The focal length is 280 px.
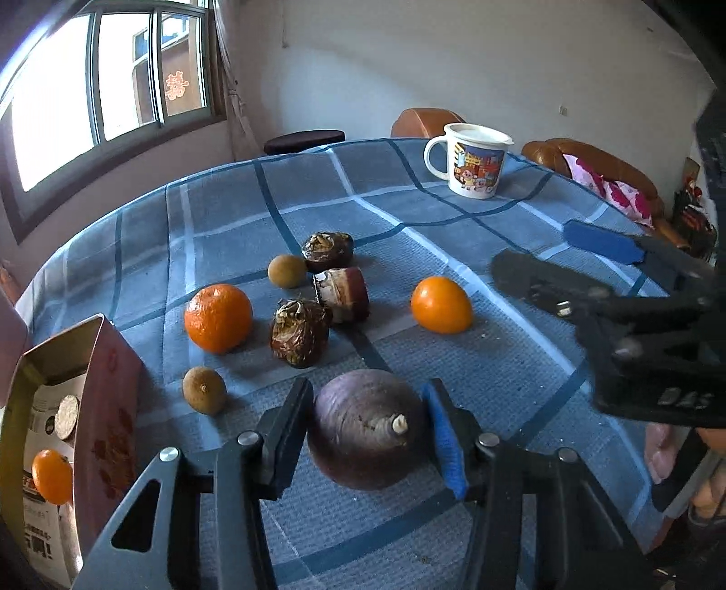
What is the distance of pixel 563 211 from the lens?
29.3cm

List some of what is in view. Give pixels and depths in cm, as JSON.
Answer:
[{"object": "purple bulb", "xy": [363, 427], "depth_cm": 8.9}]

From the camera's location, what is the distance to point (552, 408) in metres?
0.13

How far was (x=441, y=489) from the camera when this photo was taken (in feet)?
0.35

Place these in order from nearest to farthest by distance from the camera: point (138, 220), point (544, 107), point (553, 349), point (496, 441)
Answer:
point (496, 441), point (553, 349), point (138, 220), point (544, 107)

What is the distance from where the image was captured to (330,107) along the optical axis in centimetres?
189.8

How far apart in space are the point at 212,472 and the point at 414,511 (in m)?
0.09

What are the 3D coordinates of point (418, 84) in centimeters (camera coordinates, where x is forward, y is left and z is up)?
(171.7, -44.0, 190.9)

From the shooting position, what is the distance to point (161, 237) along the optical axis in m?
0.26

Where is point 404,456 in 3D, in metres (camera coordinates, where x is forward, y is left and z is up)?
(0.088, -0.014, -0.050)

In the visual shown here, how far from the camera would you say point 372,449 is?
85mm

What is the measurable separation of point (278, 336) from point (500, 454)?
4.84 inches

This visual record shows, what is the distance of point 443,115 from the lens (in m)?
1.11

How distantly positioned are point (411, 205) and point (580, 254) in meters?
0.22

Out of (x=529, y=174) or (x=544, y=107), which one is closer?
(x=529, y=174)

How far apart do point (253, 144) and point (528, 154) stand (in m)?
2.37

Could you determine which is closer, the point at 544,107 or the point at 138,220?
the point at 138,220

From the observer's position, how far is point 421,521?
97 mm
